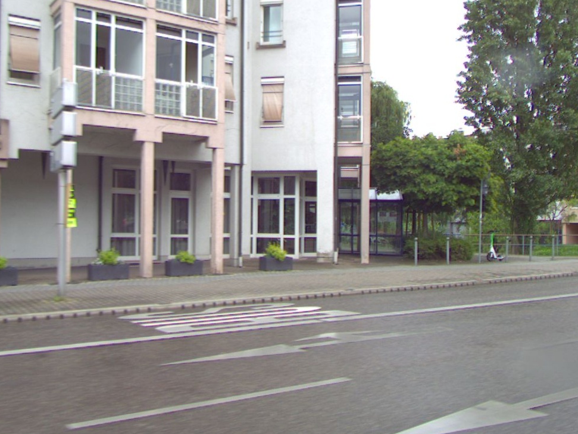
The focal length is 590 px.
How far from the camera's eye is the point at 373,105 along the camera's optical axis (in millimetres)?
49972

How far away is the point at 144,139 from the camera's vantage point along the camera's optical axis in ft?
49.6

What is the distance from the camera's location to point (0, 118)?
44.8 ft

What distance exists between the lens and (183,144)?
17274 millimetres

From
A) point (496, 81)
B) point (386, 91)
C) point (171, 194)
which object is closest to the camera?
point (171, 194)

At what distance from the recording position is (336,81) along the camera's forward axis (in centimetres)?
2164

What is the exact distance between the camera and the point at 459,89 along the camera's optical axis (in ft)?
116

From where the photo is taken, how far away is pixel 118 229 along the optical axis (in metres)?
18.9

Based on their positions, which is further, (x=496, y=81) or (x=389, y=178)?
(x=496, y=81)

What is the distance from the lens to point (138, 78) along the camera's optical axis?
49.5 ft

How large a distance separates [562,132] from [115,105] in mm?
26396

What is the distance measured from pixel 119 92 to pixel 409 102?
38221 millimetres

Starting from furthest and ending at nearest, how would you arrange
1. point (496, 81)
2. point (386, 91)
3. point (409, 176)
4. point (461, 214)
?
point (461, 214)
point (386, 91)
point (496, 81)
point (409, 176)

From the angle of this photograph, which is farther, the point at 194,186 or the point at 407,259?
the point at 407,259

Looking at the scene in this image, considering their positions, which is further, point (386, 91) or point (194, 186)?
point (386, 91)

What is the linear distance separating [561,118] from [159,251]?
80.7 feet

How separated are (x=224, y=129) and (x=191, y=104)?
2343mm

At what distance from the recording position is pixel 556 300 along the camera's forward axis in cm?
1263

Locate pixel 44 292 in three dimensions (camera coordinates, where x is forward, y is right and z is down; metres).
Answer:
(11.63, -5.07, 1.52)

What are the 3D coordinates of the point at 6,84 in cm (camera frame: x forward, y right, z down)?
(1393, -715, -322)

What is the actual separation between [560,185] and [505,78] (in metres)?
6.79

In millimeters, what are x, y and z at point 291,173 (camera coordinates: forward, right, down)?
(21637, 36, -1507)

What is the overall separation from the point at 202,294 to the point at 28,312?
381cm
